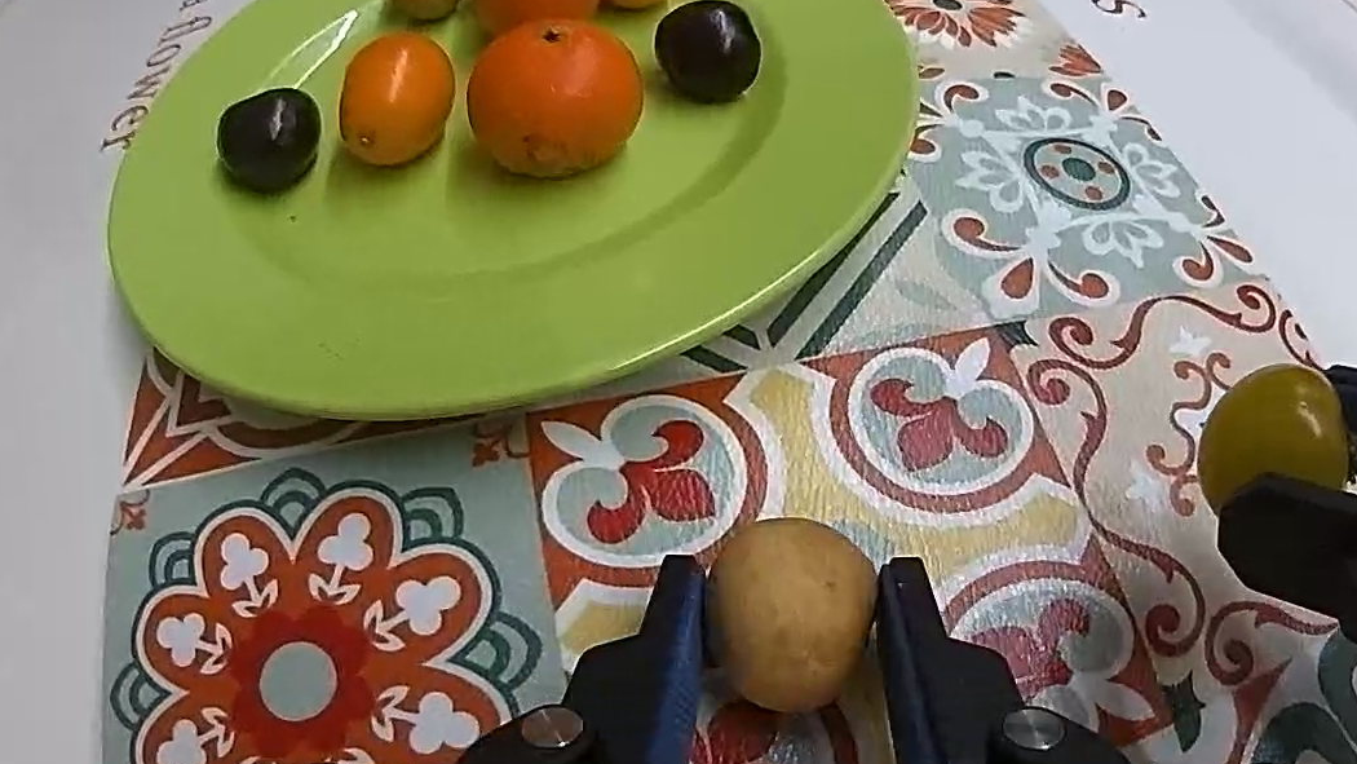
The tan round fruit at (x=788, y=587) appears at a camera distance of 10.7 cm.
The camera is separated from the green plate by 15.5 cm.
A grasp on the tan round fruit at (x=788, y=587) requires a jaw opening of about 2.3 cm.
